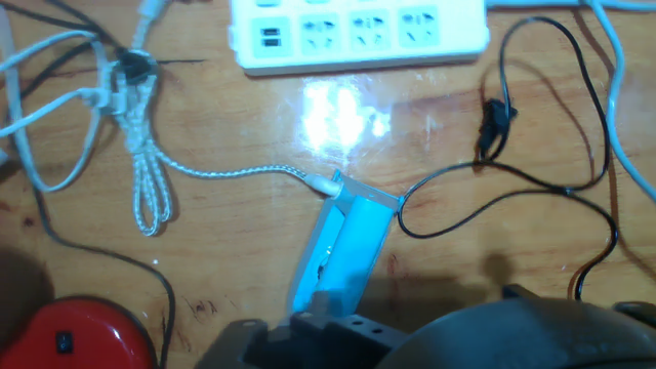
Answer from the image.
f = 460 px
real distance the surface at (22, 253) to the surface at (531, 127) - 19.2 in
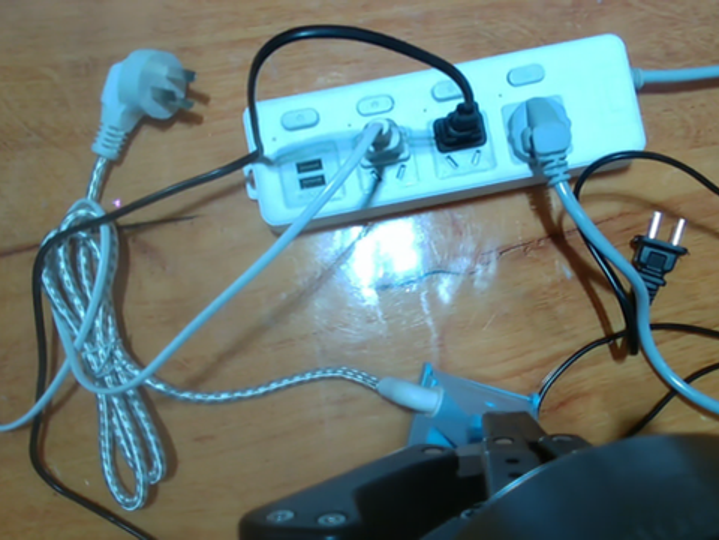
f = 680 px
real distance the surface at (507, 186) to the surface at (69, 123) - 10.2 in
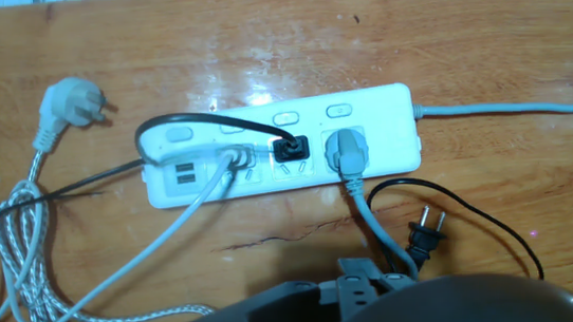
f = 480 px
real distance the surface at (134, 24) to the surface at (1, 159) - 6.2 in
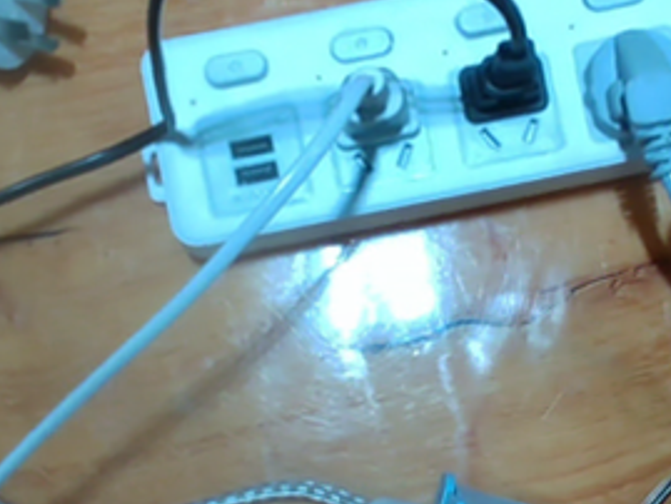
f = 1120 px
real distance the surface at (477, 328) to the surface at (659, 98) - 4.0 in
